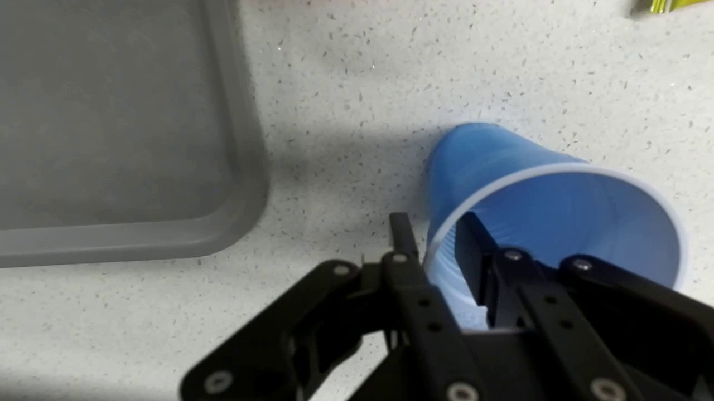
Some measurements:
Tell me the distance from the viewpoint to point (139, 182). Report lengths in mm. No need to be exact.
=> about 255 mm
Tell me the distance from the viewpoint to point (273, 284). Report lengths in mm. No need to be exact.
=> about 290 mm
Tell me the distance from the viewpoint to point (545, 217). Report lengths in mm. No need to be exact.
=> about 228 mm
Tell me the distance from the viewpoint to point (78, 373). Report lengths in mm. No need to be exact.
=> about 334 mm
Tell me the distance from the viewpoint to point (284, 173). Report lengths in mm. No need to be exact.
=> about 252 mm
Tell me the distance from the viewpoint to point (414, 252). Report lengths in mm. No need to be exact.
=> about 134 mm
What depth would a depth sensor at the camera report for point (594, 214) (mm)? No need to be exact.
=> about 195 mm
